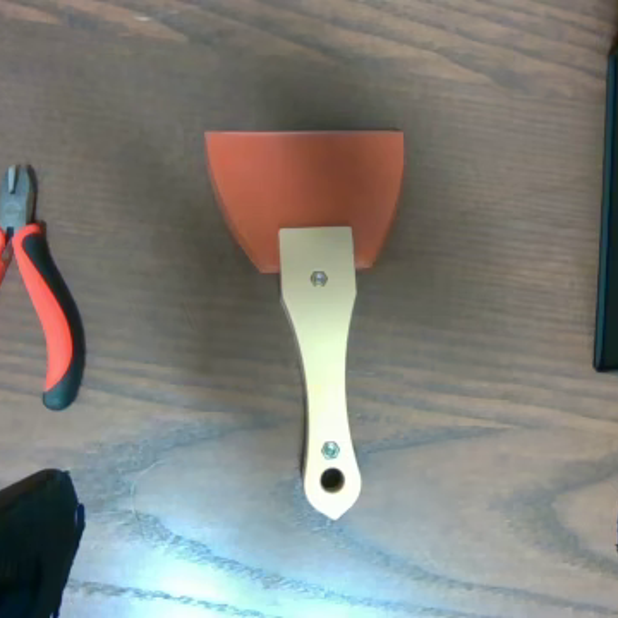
Input: If the pliers at pixel column 14, row 230 were moved to the other side of the orange-bladed scraper at pixel column 308, row 182, which way would it travel in the picture, left or right?
Output: right
Input: If the orange-bladed scraper at pixel column 308, row 182 were knocked directly away from the pliers at pixel column 14, row 230, would it slide toward the right or left edge of the picture?
Output: right
